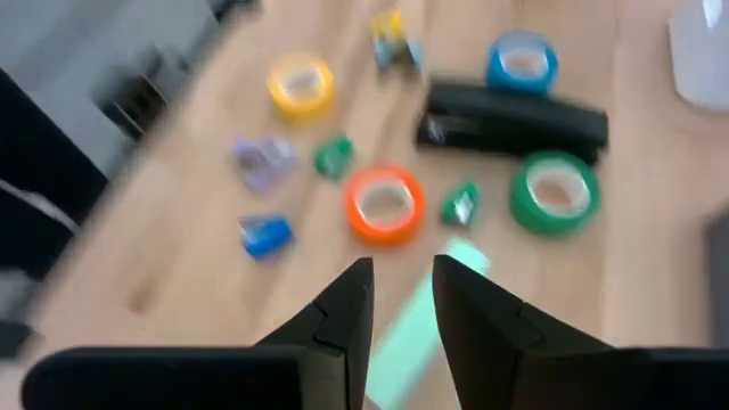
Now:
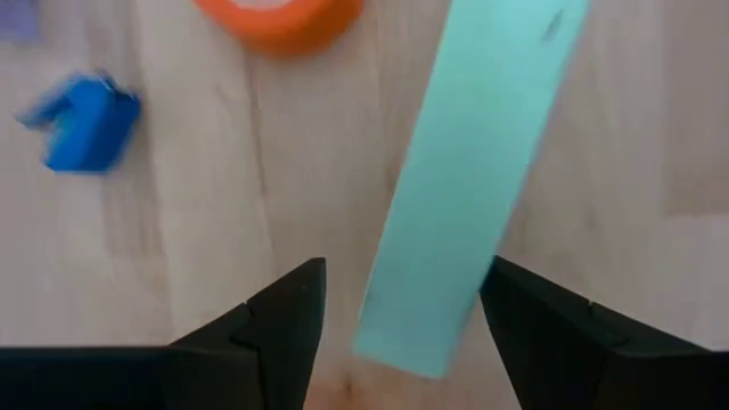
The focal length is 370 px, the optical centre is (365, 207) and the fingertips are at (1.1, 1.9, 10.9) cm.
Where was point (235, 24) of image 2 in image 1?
[356, 226]
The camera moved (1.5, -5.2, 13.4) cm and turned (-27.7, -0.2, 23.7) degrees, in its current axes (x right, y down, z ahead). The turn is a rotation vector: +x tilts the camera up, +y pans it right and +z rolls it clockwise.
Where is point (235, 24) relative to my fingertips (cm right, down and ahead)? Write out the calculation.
In image 1: (356, 226)
Lens distortion: small
With the camera's turn undone = (356, 226) rotated by (27.7, 0.2, -23.7) degrees = (326, 44)
Parallax in x = 326 - 235 = 91 px
Pixels from centre = 326 - 365 = -39 px
Depth = (focal length * move right - pixels from centre * move ahead) / parallax = (370 * 1.5 - (-39) * 13.4) / 91 = (555 - (-522.6)) / 91 = 1077.6 / 91 = 11.8 cm
Right of the camera = (x - centre x) * depth / focal length = (235 - 365) * 11.8 / 370 = -4.1 cm
Down from the camera = (y - centre y) * depth / focal length = (24 - 207) * 11.8 / 370 = -5.8 cm
Offset = (right, down, depth) - fingertips = (-4.1, -5.8, 11.8) - (1.1, 1.9, 10.9) = (-5.2, -7.7, 0.9) cm
Between the fingers? no
